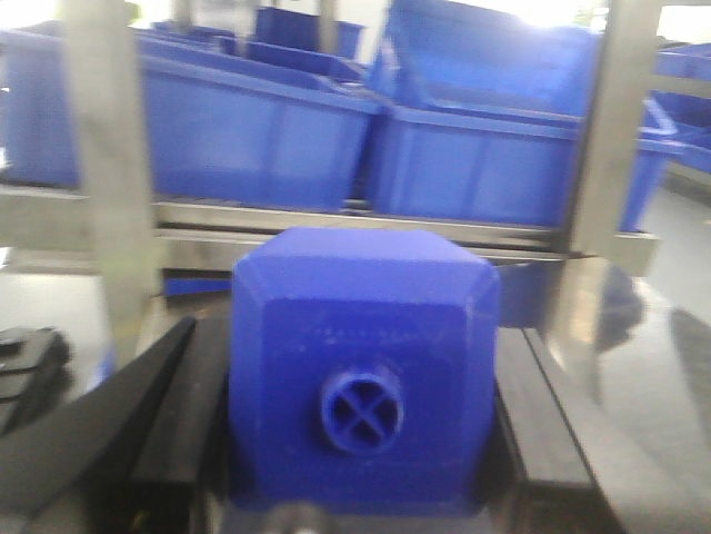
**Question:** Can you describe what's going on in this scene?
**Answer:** A blue plastic object with a round, cross-marked feature on its front sits between two dark gripper fingers. Behind it, large blue plastic bins are stacked on a metal rack. A shiny metal surface reflects the light around them.

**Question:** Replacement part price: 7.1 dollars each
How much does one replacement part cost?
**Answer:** One replacement part costs 7.1 dollars.

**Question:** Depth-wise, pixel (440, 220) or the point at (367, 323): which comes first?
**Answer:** point at (367, 323)

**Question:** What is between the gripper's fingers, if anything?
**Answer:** A blue plastic object with a round feature

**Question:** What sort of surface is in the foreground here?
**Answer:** A shiny metal surface

